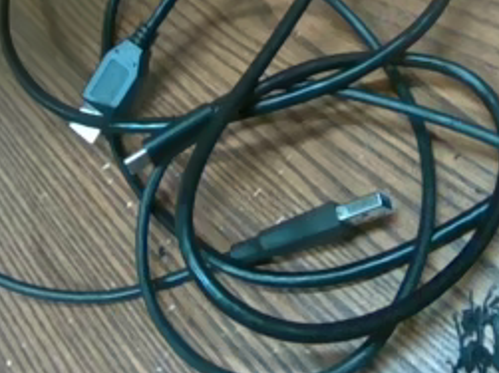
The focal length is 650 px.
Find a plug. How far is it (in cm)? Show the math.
Pixel: (329, 223)
Opposite edges: (229, 256), (389, 203)
Size in the image = sqrt((389 - 229)^2 + (256 - 203)^2) = 169 px
Physical size ≈ 5.1 cm
Distance = focal length * physical size / size in the image = 650 * 5.1 / 169 = 19.6 cm
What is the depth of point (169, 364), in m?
0.191
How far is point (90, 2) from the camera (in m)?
0.289
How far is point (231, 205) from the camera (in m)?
0.210
